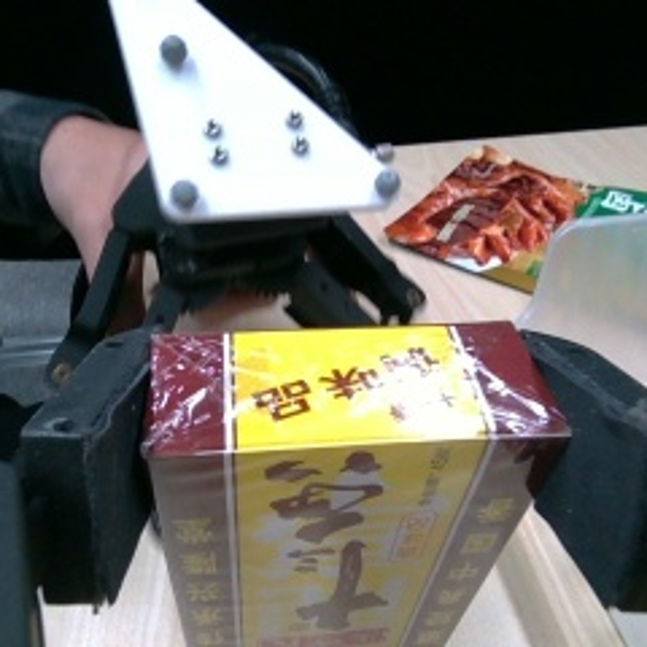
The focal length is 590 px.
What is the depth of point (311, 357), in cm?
8.1
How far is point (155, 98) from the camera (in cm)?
14.5
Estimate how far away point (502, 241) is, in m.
0.38
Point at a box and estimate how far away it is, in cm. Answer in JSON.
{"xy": [354, 446], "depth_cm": 7.3}
